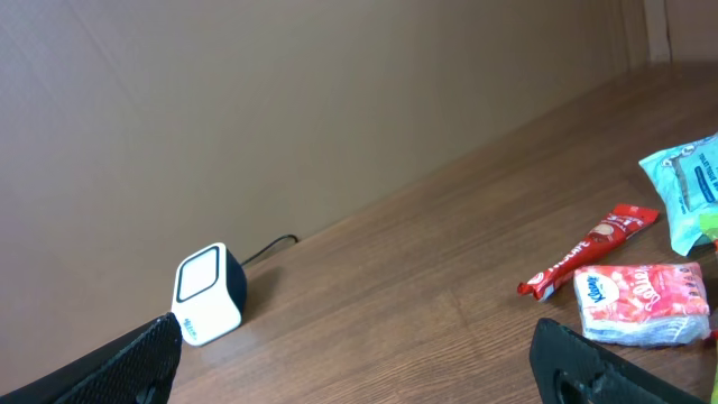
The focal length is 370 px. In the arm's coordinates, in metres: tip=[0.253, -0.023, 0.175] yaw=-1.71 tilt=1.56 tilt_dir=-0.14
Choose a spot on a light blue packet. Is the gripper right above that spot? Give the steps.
Light blue packet: pixel (679, 168)
Going straight down, the gripper lands: below the picture
Offset right in the picture ≈ 0.242 m
Offset up in the picture ≈ 0.238 m
Picture right, in the arm's axes = (cos(yaw), sin(yaw)) = (cos(-1.71), sin(-1.71)) = (-0.139, -0.990)
Picture up, in the arm's axes = (-sin(yaw), cos(yaw)) = (0.990, -0.139)
Move = offset right × picture right + offset up × picture up = 0.242 × (-0.139, -0.990) + 0.238 × (0.990, -0.139) = (0.202, -0.273) m
New position = tip + move = (0.253, -0.023) + (0.202, -0.273) = (0.455, -0.296) m
Distance to move = √(0.202² + (-0.273)²) = 0.340 m
Lined up (within 0.02 m)? 0.340 ≥ 0.02, so no
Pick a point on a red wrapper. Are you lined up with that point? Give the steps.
Red wrapper: pixel (629, 219)
Going straight down, the gripper lands: below the picture
Offset right in the picture ≈ 0.186 m
Offset up in the picture ≈ 0.223 m
Picture right, in the arm's axes = (cos(yaw), sin(yaw)) = (cos(-1.71), sin(-1.71)) = (-0.139, -0.990)
Picture up, in the arm's axes = (-sin(yaw), cos(yaw)) = (0.990, -0.139)
Move = offset right × picture right + offset up × picture up = 0.186 × (-0.139, -0.990) + 0.223 × (0.990, -0.139) = (0.195, -0.215) m
New position = tip + move = (0.253, -0.023) + (0.195, -0.215) = (0.448, -0.238) m
Distance to move = √(0.195² + (-0.215)²) = 0.290 m
Lined up (within 0.02 m)? 0.290 ≥ 0.02, so no
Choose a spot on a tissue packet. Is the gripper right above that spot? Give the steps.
Tissue packet: pixel (642, 301)
Going straight down, the gripper lands: below the picture
Offset right in the picture ≈ 0.129 m
Offset up in the picture ≈ 0.118 m
Picture right, in the arm's axes = (cos(yaw), sin(yaw)) = (cos(-1.71), sin(-1.71)) = (-0.139, -0.990)
Picture up, in the arm's axes = (-sin(yaw), cos(yaw)) = (0.990, -0.139)
Move = offset right × picture right + offset up × picture up = 0.129 × (-0.139, -0.990) + 0.118 × (0.990, -0.139) = (0.099, -0.144) m
New position = tip + move = (0.253, -0.023) + (0.099, -0.144) = (0.352, -0.167) m
Distance to move = √(0.099² + (-0.144)²) = 0.175 m
Lined up (within 0.02 m)? 0.175 ≥ 0.02, so no
